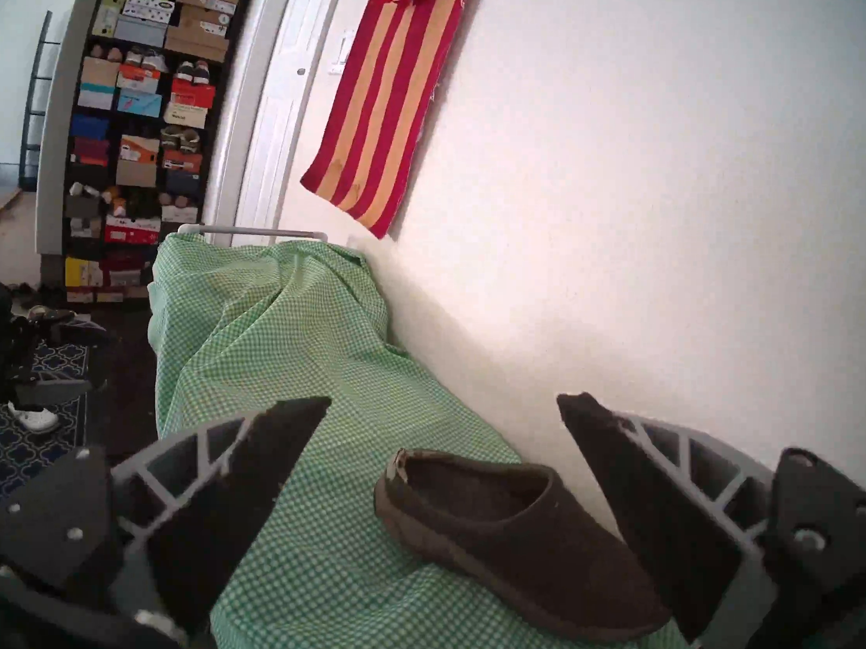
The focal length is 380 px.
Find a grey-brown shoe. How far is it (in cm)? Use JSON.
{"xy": [504, 524], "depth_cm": 26.0}
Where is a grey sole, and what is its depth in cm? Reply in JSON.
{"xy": [407, 529], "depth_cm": 28.2}
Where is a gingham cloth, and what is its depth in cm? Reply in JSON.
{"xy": [327, 610], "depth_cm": 22.3}
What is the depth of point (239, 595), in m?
0.217
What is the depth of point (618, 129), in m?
0.392
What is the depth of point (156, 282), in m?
0.519
